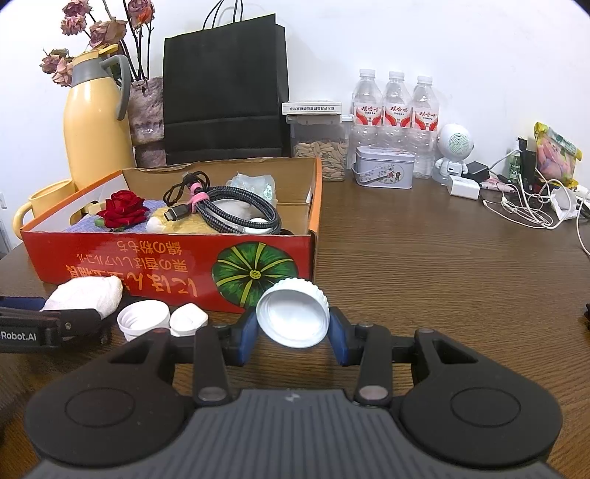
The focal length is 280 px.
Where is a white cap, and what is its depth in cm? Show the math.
Location: (291, 310)
Edge pixels: (292, 278), (292, 347)
Size in the image = 347 - 278 = 69 px
Physical size ≈ 3.5 cm
Depth = focal length × physical size / size in the image = 280 × 3.5 / 69 = 14.2 cm
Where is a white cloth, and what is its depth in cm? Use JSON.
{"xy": [97, 293], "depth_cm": 17.9}
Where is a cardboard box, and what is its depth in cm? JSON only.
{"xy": [170, 268], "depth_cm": 18.7}
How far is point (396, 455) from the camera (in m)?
0.036
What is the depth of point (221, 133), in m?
0.494
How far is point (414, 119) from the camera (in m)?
0.485
